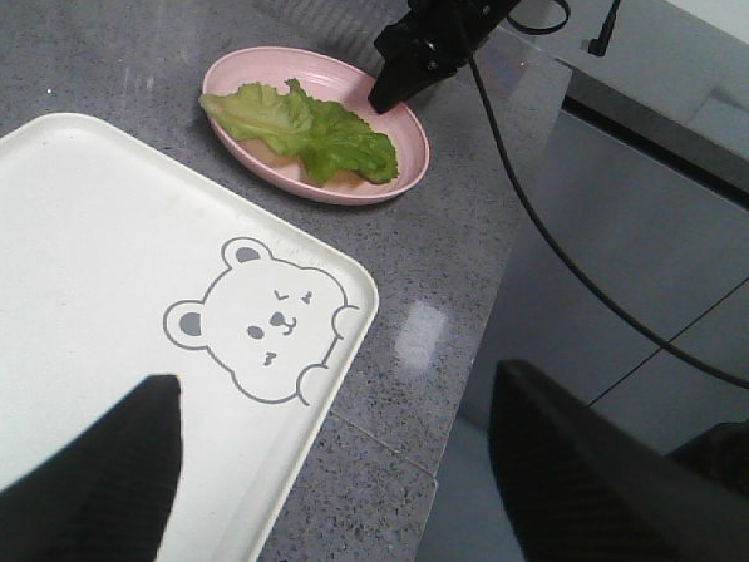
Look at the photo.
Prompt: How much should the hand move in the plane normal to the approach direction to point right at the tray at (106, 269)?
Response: The gripper should go 13.1 centimetres left and 7.5 centimetres down.

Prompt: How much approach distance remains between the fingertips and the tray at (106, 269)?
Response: 24.7 centimetres from the fingertips.

